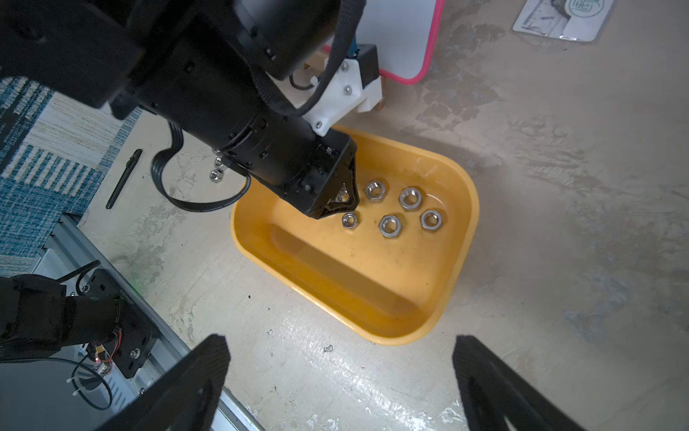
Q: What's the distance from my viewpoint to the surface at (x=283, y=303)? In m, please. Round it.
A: around 0.31 m
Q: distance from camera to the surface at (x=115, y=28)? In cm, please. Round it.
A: around 9 cm
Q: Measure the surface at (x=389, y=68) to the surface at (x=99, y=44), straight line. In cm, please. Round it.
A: around 26 cm
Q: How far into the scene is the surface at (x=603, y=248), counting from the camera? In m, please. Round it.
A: around 0.22 m
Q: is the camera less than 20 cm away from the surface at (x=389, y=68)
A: no
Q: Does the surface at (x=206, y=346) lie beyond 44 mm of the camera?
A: yes
